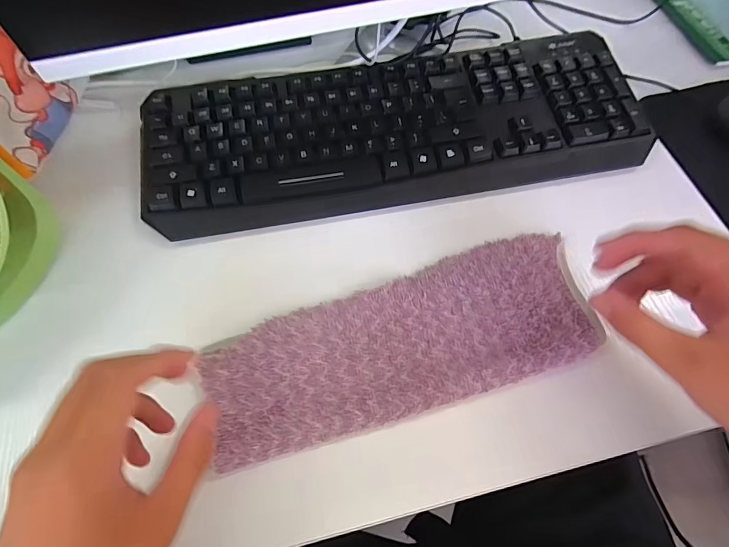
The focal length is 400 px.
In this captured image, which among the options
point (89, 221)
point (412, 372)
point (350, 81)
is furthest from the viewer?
point (350, 81)

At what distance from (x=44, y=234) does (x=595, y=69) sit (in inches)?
19.07

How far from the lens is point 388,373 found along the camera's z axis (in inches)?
10.71

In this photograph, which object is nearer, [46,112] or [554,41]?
[46,112]

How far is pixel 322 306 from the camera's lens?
0.296m

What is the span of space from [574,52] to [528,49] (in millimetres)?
43

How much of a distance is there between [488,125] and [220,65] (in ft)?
0.909

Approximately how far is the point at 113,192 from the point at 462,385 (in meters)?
0.318

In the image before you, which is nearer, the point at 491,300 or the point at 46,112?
the point at 491,300

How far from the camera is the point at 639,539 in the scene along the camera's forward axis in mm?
371

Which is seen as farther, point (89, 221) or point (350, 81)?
point (350, 81)

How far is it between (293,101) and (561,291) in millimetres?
271

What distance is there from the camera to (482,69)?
36.9 centimetres

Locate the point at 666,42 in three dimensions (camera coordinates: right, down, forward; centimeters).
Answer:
(32.2, -24.6, 43.0)

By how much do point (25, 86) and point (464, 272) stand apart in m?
0.376

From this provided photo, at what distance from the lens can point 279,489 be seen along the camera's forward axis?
10.81 inches

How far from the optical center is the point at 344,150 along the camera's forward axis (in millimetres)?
337

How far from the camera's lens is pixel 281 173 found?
13.00 inches

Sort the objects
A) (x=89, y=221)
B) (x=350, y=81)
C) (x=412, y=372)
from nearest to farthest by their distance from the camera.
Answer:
(x=412, y=372) < (x=89, y=221) < (x=350, y=81)

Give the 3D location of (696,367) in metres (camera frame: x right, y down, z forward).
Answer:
(0.164, 0.046, 0.199)

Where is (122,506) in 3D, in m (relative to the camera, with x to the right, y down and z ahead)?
(-0.105, 0.101, 0.175)

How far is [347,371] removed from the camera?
0.902ft

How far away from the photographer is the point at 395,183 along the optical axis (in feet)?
1.102
